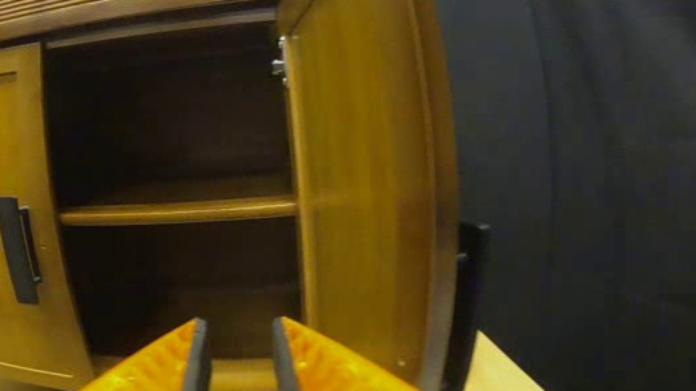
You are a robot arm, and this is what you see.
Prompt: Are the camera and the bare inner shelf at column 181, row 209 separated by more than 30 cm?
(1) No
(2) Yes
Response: 2

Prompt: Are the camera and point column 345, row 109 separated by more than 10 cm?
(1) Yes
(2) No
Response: 1

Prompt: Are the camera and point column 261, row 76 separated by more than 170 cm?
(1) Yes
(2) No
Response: 2

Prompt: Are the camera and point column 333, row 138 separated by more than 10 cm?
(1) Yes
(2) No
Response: 1

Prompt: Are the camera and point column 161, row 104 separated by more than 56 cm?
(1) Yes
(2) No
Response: 1

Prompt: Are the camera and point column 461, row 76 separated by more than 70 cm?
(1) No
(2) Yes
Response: 2

